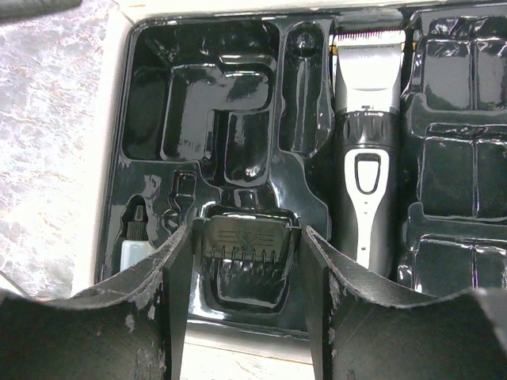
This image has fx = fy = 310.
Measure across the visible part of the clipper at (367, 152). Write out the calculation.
Real size ≈ 3.4 cm
Edge pixels: (334, 152), (397, 153)
Size in pixels = sqrt((397 - 334)^2 + (153 - 152)^2) = 63 px
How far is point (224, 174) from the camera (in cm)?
22.4
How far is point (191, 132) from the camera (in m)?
0.240
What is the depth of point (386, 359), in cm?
6.0
